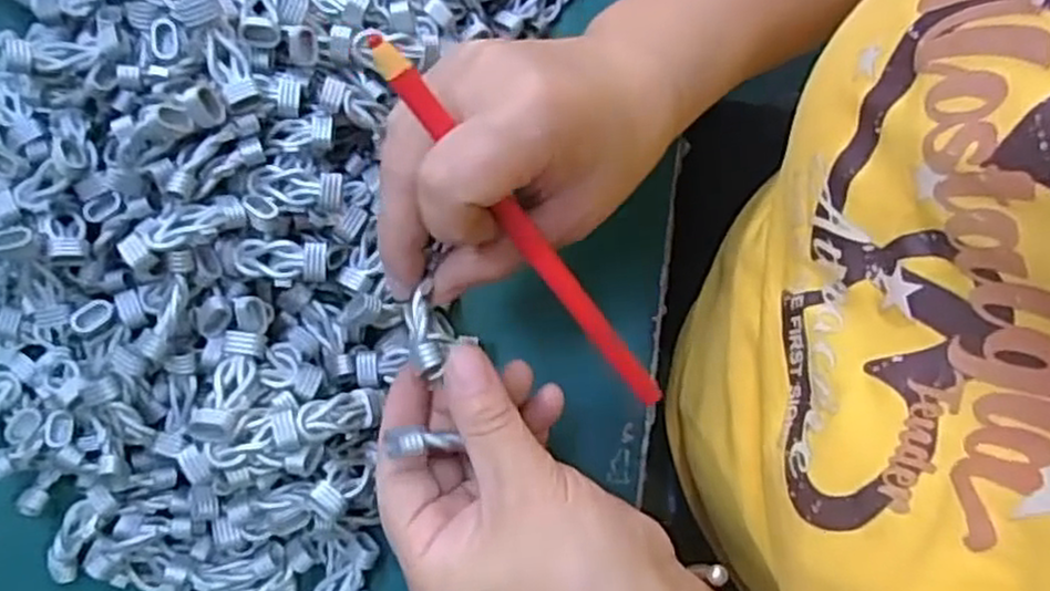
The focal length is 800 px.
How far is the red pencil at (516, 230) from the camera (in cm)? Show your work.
Edges: (370, 35), (656, 402)
Actual span parallel to the image plane ≈ 15.8 cm
Apparent span = √((656 - 370)² + (402 - 35)²) = 465 px
Distance from the camera = focal length · actual span / apparent span = 800 · 15.8 / 465 = 27.2 cm
